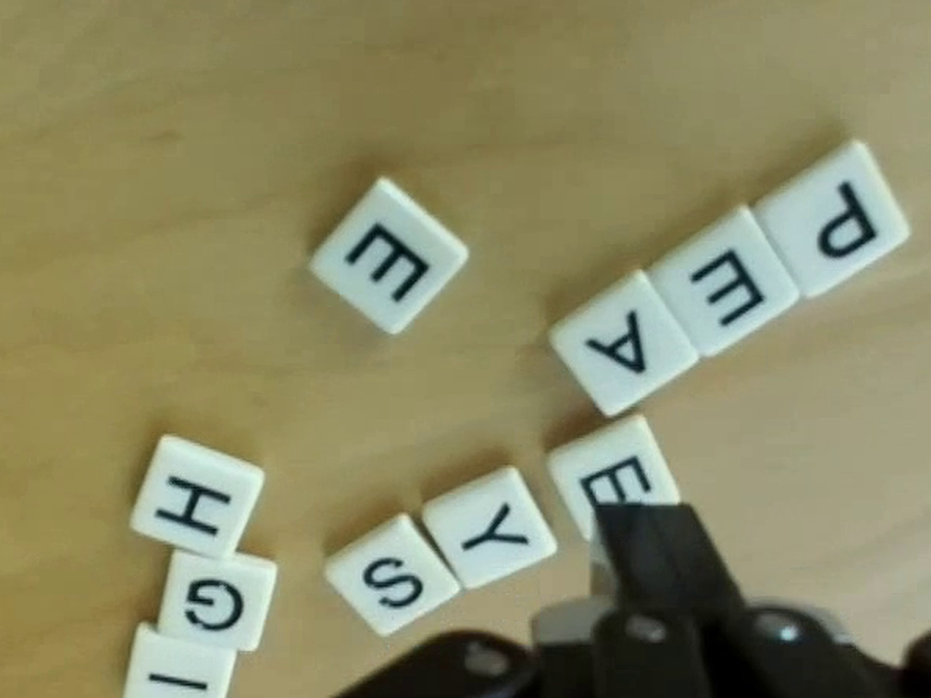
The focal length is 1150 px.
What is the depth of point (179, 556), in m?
0.204
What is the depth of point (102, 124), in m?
0.173
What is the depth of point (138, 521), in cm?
20.0
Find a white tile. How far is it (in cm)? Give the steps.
Position in the image: (833, 218)
Edge pixels: (780, 254), (886, 185)
Span in the image = √((886 − 780)² + (254 − 185)²) = 126 px
True span ≈ 1.9 cm
Depth = focal length × true span ÷ span in the image = 1150 × 1.9 ÷ 126 = 17.3 cm
